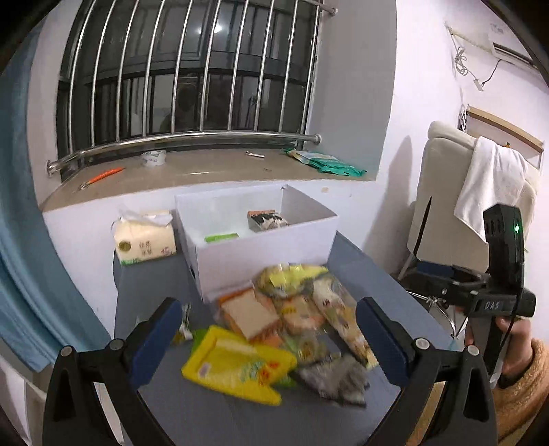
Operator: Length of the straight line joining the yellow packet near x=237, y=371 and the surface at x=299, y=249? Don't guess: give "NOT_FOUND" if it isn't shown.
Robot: Somewhere around 24.5 cm.
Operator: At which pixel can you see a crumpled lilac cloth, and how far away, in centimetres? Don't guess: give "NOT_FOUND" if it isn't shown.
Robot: NOT_FOUND
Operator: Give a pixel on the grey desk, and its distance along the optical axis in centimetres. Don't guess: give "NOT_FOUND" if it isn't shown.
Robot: x=364, y=274, 44.9 cm
